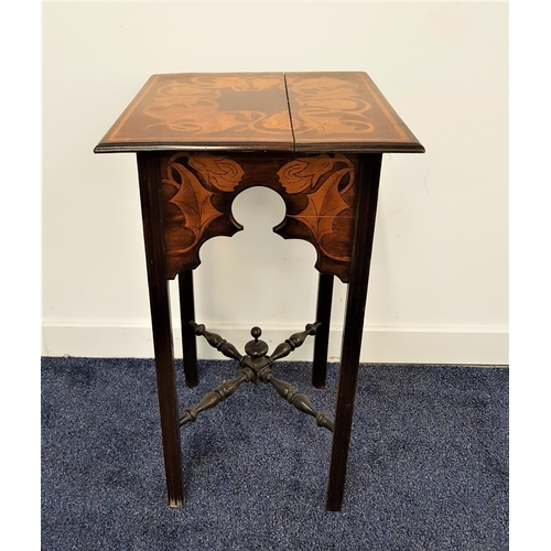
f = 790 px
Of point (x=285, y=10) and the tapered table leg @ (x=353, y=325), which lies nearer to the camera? the tapered table leg @ (x=353, y=325)
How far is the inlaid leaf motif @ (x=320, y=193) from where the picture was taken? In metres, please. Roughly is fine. 1.1 m
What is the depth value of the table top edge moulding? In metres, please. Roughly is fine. 1.2 m
